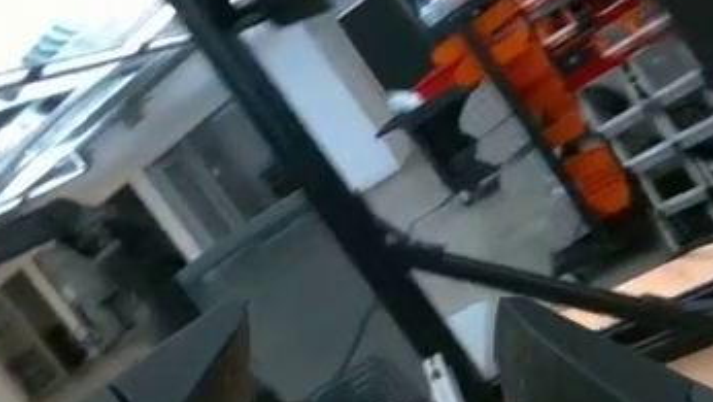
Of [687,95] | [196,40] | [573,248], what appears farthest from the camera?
[573,248]

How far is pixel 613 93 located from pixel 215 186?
3.310 m

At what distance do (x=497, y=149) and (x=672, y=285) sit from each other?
208.1cm

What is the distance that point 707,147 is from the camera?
207.8 centimetres

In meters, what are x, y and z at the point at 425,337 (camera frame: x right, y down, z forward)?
(0.069, 0.140, 0.690)

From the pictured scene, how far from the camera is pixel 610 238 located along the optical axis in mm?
2651

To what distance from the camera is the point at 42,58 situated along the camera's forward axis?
391.8 centimetres

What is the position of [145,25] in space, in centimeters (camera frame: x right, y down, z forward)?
(-148.9, -122.9, 458.9)

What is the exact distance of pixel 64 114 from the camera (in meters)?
4.633

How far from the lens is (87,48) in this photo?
4.274 m

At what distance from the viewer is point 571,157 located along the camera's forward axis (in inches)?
101.65

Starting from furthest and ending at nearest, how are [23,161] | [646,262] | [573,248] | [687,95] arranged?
[23,161]
[573,248]
[646,262]
[687,95]

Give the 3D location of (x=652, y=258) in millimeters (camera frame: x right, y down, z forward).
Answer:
(1073, 212, 2513)

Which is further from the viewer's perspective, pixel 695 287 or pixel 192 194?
pixel 192 194

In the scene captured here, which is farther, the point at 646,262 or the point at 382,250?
the point at 646,262

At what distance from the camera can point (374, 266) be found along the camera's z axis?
67.7 centimetres

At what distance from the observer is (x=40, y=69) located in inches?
154.10

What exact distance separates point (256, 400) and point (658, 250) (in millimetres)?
2081

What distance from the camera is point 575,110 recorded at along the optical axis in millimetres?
2442

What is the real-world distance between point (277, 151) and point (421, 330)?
235 mm

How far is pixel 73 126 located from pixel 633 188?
3.781m

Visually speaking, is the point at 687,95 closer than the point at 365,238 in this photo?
No

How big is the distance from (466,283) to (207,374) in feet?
1.987
